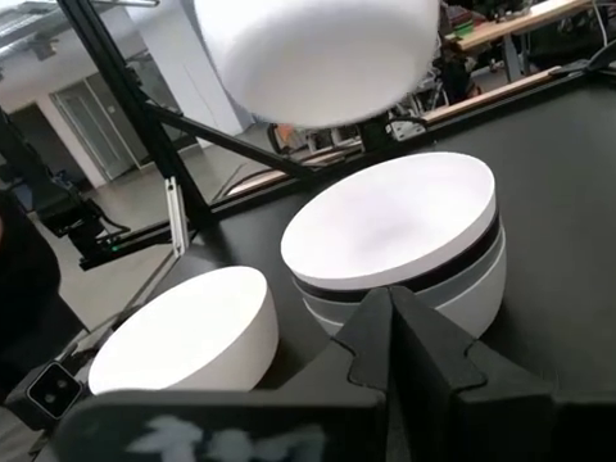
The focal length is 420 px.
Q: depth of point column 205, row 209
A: Roughly 31 inches
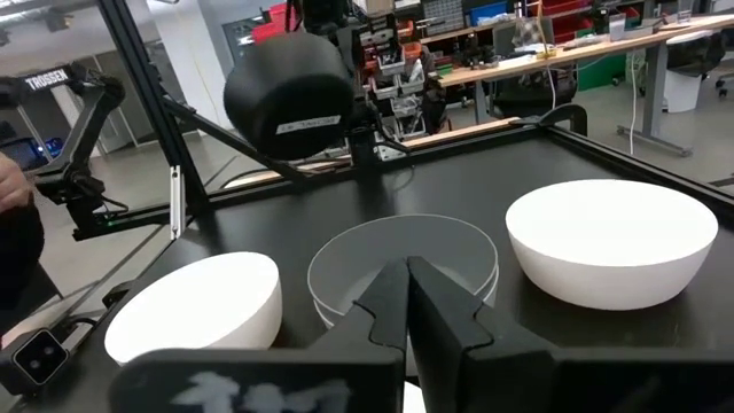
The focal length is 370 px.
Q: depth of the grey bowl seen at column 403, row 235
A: Roughly 16 inches
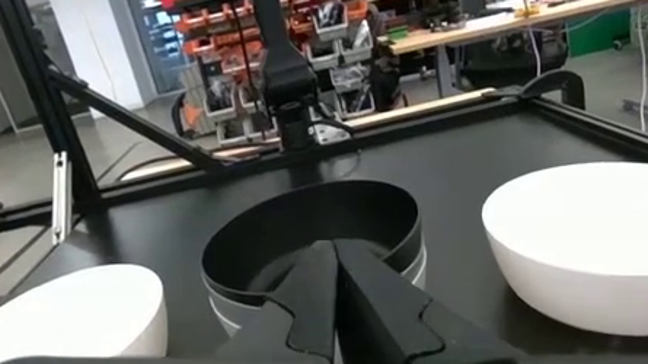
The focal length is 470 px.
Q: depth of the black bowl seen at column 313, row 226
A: Roughly 16 inches
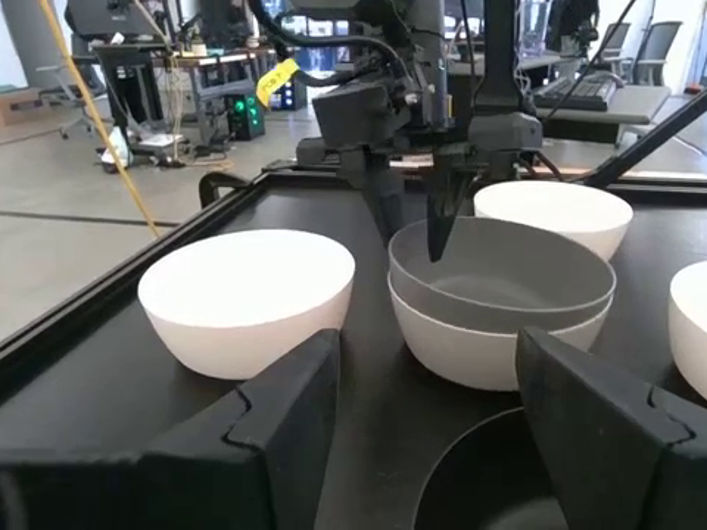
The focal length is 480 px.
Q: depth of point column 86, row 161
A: Roughly 173 inches
